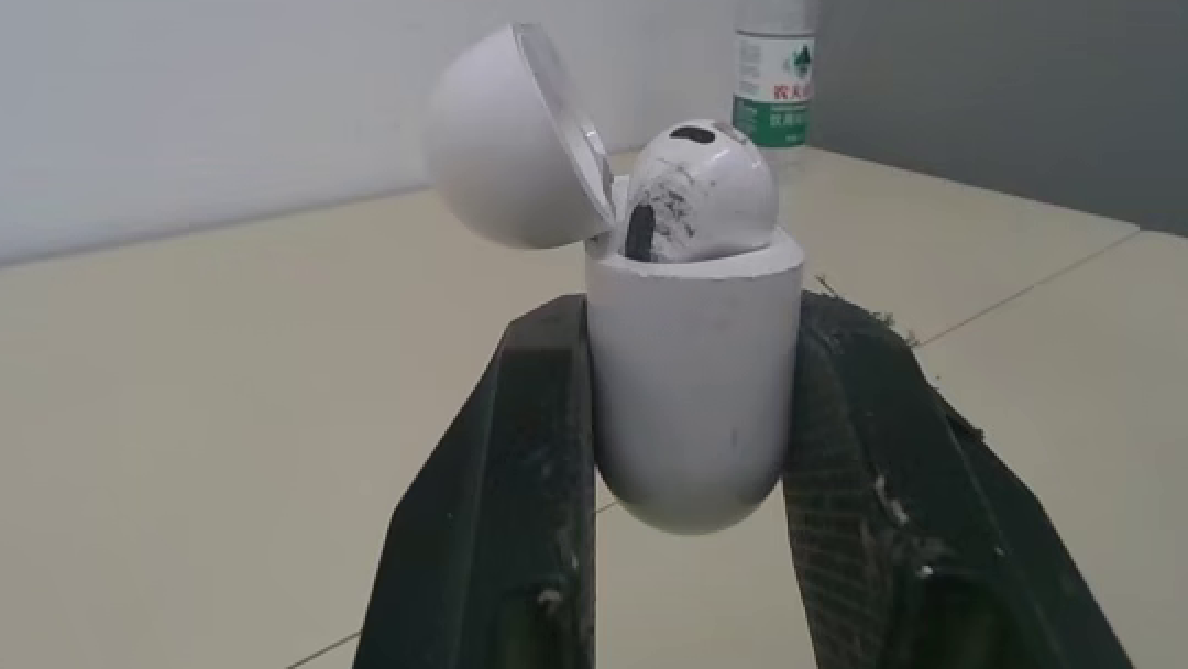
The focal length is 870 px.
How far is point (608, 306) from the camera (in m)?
0.080
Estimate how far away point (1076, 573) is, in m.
0.061
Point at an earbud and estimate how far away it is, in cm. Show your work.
Position in the image: (702, 192)
Opposite edges: (628, 192), (775, 192)
Size in the image = 775 - 628 = 147 px
Physical size ≈ 1.4 cm
Depth = focal length · physical size / size in the image = 870 · 1.4 / 147 = 8.3 cm
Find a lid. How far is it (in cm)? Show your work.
Position in the image: (515, 159)
Opposite edges: (463, 54), (558, 245)
Size in the image = √((558 - 463)² + (245 - 54)²) = 213 px
Physical size ≈ 1.9 cm
Depth = focal length · physical size / size in the image = 870 · 1.9 / 213 = 7.8 cm
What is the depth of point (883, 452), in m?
0.066
